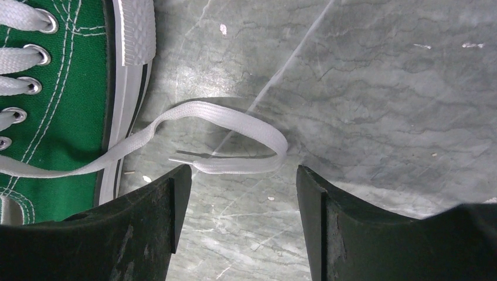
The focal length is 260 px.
You're trying to reach the green sneaker @ 78,43. Move left or right?
Answer:
left
What is the depth value of the green sneaker @ 78,43? (in inches)
Answer:
4.2
